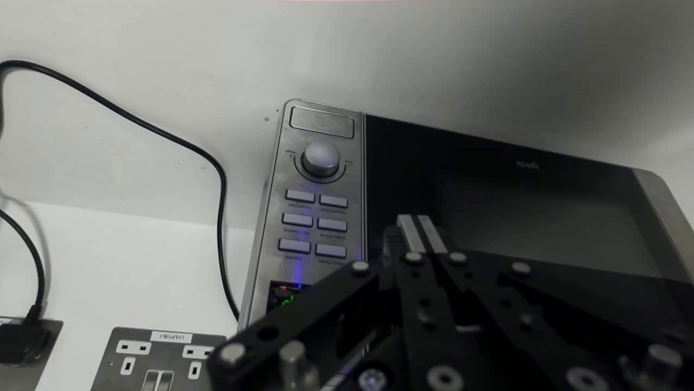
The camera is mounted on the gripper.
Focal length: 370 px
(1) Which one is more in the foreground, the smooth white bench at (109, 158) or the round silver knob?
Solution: the round silver knob
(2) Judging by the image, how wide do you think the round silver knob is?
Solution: 3.1 centimetres
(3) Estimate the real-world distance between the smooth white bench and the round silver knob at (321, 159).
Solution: 30.9 centimetres
